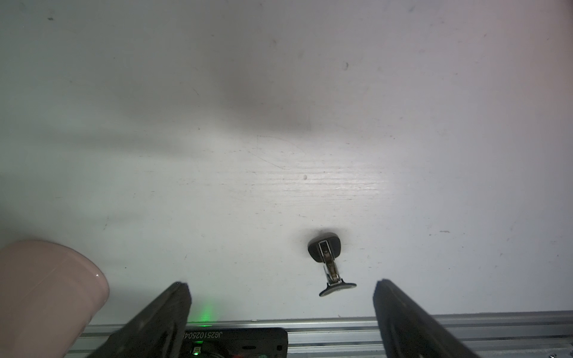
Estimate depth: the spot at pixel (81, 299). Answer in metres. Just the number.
0.164

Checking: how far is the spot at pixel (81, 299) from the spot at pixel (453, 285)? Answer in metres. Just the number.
0.356

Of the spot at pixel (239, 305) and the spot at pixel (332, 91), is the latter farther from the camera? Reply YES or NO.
NO.

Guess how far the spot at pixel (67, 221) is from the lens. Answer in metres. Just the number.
0.160

